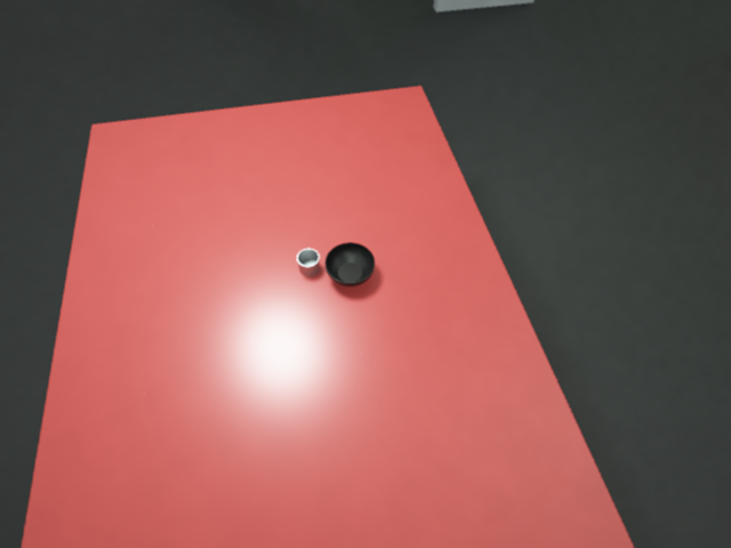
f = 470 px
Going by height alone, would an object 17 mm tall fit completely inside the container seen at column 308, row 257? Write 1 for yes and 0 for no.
1

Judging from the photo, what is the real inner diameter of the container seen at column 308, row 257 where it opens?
40 mm

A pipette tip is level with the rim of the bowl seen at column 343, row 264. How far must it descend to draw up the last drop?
35 mm

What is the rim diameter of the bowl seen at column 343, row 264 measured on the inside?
92 mm

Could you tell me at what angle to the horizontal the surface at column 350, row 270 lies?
0 degrees

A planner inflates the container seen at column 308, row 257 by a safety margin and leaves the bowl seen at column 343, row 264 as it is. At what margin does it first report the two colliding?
12 mm

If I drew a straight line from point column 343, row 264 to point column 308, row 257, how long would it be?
70 mm

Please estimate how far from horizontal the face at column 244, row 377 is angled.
0 degrees

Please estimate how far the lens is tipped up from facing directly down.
34 degrees

